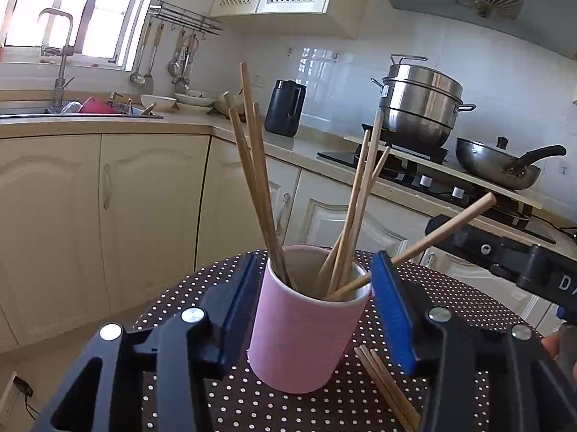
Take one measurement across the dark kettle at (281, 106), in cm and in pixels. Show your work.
Physical span ≈ 13.2 cm
Opposite edges: (269, 104), (301, 111)
Apparent span = √((301 - 269)² + (111 - 104)²) = 33 px
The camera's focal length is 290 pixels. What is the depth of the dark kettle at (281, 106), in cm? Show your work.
Depth = focal length · physical span / apparent span = 290 · 13.2 / 33 = 116.0 cm
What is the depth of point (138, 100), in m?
1.058
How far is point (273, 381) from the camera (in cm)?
19.3
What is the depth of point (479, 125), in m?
1.035
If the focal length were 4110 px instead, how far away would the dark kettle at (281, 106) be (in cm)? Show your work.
Depth = focal length · physical span / apparent span = 4110 · 13.2 / 33 = 1644.0 cm
